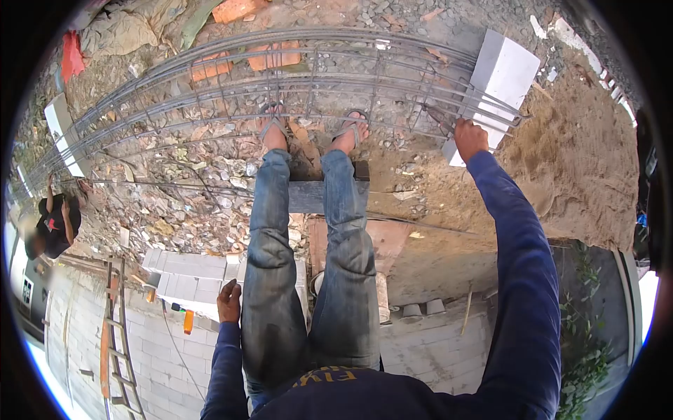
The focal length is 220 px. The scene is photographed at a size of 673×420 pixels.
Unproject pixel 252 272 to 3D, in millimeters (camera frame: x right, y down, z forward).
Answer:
(-212, 130, 520)

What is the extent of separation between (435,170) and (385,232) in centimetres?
45.8

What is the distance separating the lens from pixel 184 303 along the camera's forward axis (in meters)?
1.142

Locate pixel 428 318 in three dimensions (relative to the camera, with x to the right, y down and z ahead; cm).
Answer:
(105.5, 109.2, 209.2)

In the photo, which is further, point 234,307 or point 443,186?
point 443,186

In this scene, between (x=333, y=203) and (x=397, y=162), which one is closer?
(x=333, y=203)

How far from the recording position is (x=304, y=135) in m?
0.787

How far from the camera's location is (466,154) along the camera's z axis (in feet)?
1.372

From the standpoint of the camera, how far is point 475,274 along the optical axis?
160.6 cm

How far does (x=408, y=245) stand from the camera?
1.296 m

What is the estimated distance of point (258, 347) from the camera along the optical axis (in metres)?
0.409

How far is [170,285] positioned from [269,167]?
1.202 m

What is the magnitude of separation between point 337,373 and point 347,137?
70.7 centimetres

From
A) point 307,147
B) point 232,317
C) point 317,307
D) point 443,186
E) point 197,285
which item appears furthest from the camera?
point 197,285

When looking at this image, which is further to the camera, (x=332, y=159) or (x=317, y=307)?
(x=332, y=159)

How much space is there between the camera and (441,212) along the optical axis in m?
1.112

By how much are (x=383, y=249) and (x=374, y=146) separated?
27.81 inches

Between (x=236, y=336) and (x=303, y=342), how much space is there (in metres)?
0.172

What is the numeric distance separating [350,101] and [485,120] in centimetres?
49.0

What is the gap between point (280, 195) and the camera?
683mm

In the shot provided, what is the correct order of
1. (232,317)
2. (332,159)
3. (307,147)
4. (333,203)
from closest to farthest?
(232,317), (333,203), (332,159), (307,147)

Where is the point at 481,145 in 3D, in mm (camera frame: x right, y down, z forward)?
(339, -178, 390)

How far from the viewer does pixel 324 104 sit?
67.9 centimetres
